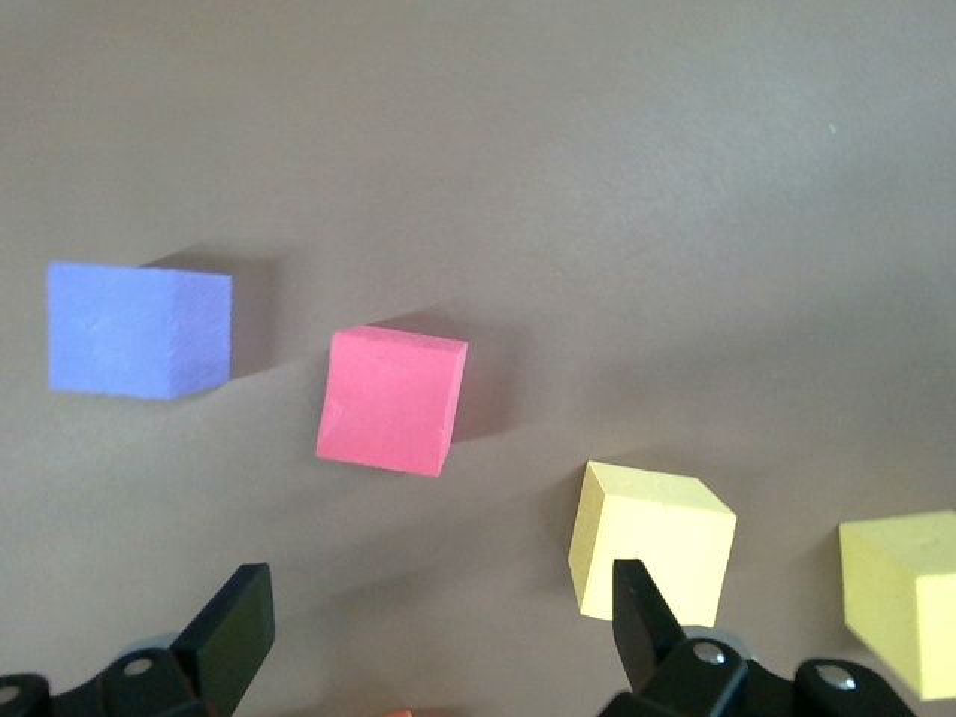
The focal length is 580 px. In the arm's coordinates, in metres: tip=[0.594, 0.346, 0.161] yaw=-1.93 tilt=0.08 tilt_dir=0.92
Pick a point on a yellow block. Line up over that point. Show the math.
Yellow block: pixel (652, 541)
Where the gripper would land: (482, 440)
Offset right in the picture ≈ 0.083 m
Offset up in the picture ≈ -0.035 m
Picture right, in the arm's axes = (cos(yaw), sin(yaw)) = (cos(-1.93), sin(-1.93)) = (-0.352, -0.936)
Picture up, in the arm's axes = (-sin(yaw), cos(yaw)) = (0.936, -0.352)
Move = offset right · picture right + offset up · picture up = 0.083 · (-0.352, -0.936) + (-0.035) · (0.936, -0.352) = (-0.062, -0.065) m
New position = tip + move = (0.594, 0.346) + (-0.062, -0.065) = (0.532, 0.281) m
Length of the move = √((-0.062)² + (-0.065)²) = 0.090 m
Lined up before the move (within 0.02 m)? 0.090 ≥ 0.02, so no
